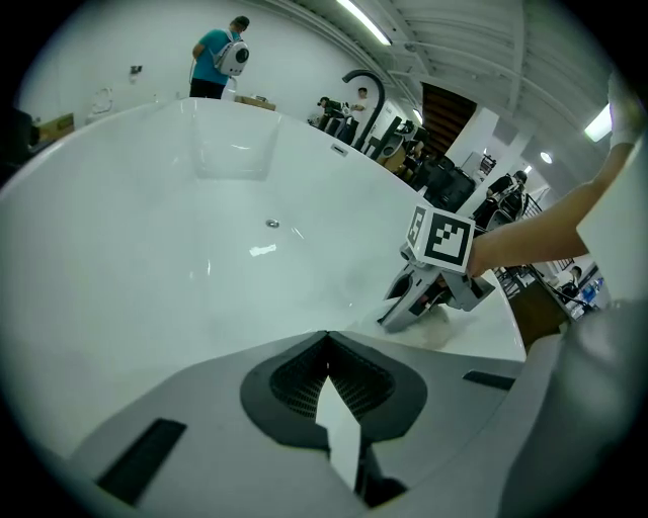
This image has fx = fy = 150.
how far is it the point at x=290, y=181 to the point at x=281, y=171
In m, please. Format: JSON Answer: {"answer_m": 0.128}
The point at x=350, y=249 is how far from the camera, in m? Format: JSON Answer: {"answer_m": 0.578}
Roughly how much farther back than the point at x=248, y=208 is the point at x=281, y=171, in m? Format: JSON Answer: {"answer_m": 0.134}
whether the point at x=299, y=345 is farther from the viewer than the point at x=381, y=282
Format: JSON Answer: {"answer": false}
From where this photo was taken, how far away is the point at x=290, y=181, in m? Format: JSON Answer: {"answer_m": 0.797}
Kindly provide the distance between the point at x=248, y=208 and the point at x=350, y=249. In m, please. Format: JSON Answer: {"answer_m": 0.548}
